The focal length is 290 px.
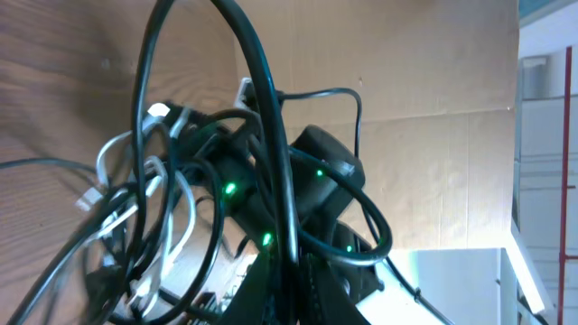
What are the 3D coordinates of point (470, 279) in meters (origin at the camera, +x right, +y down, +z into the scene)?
(1.635, 1.062, 2.643)

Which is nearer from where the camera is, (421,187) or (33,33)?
(33,33)

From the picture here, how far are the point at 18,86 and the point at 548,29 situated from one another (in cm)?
253.2

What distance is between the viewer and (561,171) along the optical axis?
2.342 m

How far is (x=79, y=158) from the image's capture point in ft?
1.089

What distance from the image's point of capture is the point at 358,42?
2.717ft

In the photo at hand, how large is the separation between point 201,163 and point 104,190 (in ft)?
0.609

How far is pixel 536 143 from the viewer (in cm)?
235.3

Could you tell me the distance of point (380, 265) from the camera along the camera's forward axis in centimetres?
29.0

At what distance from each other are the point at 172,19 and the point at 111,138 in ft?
0.936

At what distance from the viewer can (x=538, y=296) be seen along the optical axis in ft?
6.631

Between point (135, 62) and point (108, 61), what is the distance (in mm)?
55

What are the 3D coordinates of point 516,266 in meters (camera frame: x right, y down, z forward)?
(1.629, 0.755, 2.102)

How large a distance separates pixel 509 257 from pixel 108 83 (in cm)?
266.4

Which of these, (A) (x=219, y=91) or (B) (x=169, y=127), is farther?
(A) (x=219, y=91)

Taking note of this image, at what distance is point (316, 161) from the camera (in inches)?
8.76

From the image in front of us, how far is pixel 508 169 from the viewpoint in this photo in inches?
32.21

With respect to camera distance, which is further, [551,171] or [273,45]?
[551,171]

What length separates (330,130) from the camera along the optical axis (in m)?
0.887

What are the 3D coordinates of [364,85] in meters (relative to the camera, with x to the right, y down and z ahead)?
(0.211, -0.224, 0.847)

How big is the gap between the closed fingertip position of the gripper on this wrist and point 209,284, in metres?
0.615

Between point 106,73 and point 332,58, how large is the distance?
0.623 m

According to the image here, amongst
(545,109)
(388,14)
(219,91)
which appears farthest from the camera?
(545,109)

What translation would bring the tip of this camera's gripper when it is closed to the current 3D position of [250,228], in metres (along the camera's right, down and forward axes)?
(-0.034, 0.023, 0.158)

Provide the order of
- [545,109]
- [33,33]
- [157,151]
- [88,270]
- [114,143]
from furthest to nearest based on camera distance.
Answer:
1. [545,109]
2. [157,151]
3. [114,143]
4. [88,270]
5. [33,33]

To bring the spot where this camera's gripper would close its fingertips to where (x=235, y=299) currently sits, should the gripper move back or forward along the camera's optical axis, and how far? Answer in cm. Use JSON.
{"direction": "back", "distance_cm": 3.3}

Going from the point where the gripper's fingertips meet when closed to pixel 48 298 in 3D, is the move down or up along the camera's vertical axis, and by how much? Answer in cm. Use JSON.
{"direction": "down", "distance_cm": 10.1}
